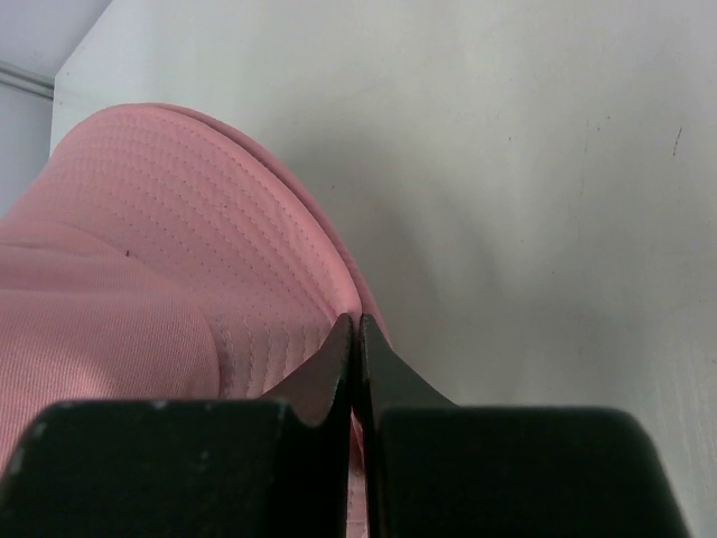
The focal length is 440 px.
depth of point <290, 56> ... 13.0 inches
nearer of point <509, 146> and the pink hat at <191, 247> ... the pink hat at <191, 247>
point <137, 373> depth ... 5.7 inches
point <492, 287> depth value ... 8.3 inches
depth order point <538, 187> vs point <288, 267> - farther ... point <538, 187>
camera-to-point <220, 257> distance ... 6.6 inches
measured distance point <137, 373> to the pink hat at <191, 247> ... 2.0 inches
